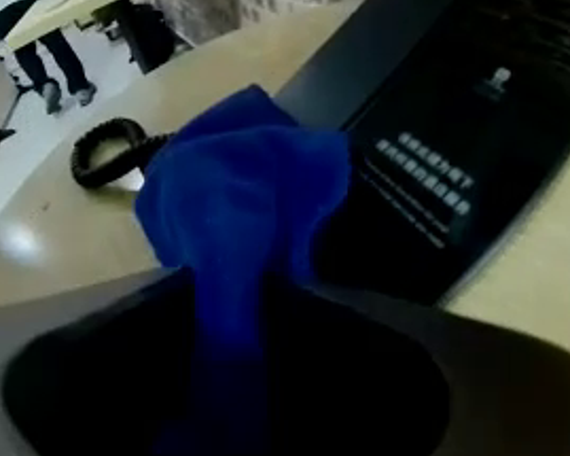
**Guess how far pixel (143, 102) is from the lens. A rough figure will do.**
Roughly 0.26 m.

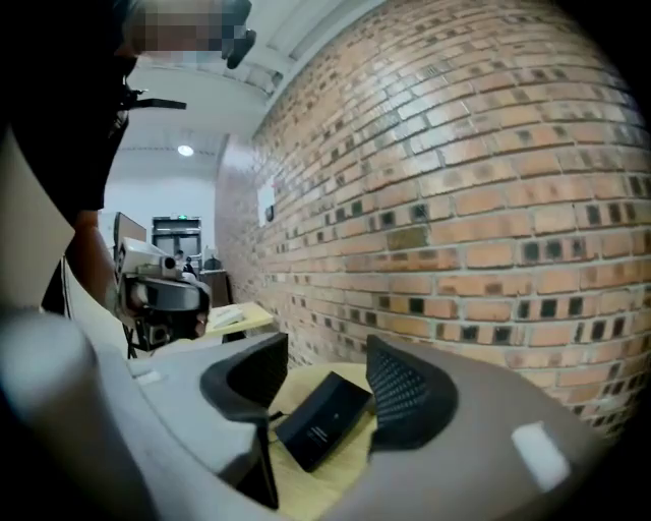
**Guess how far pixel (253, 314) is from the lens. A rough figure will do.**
Roughly 1.02 m.

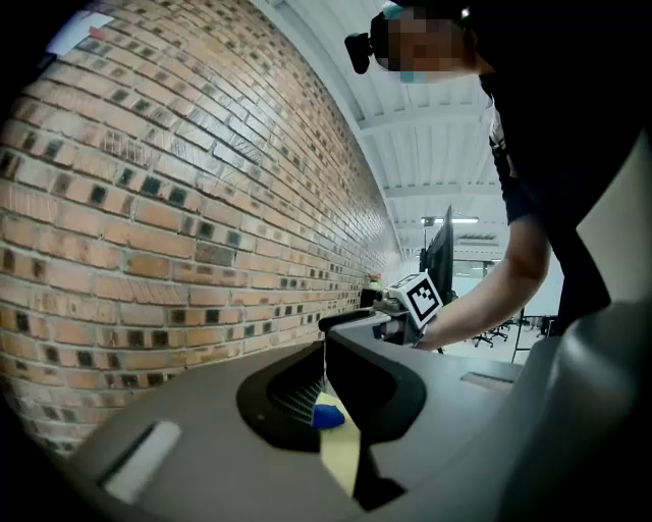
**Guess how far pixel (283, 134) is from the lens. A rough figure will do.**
Roughly 0.57 m.

